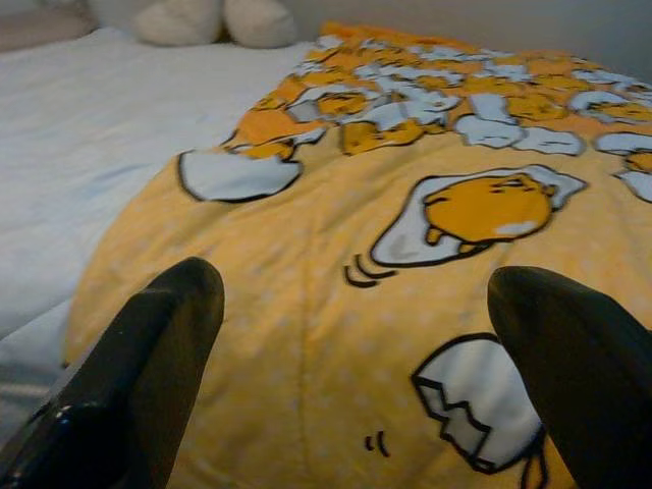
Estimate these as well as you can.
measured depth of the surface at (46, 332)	0.343 meters
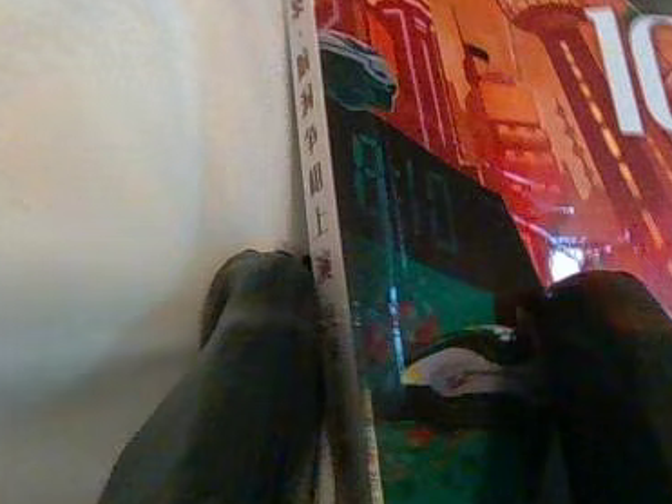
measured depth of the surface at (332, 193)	0.098 meters
